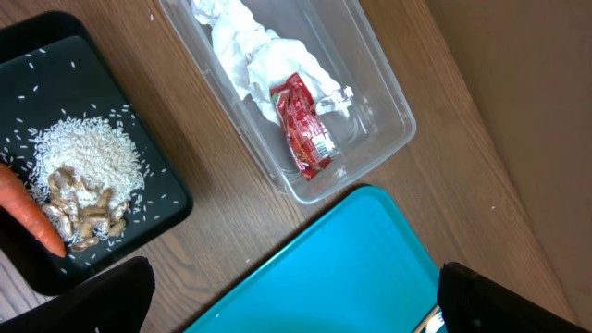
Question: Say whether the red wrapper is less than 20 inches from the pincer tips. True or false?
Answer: true

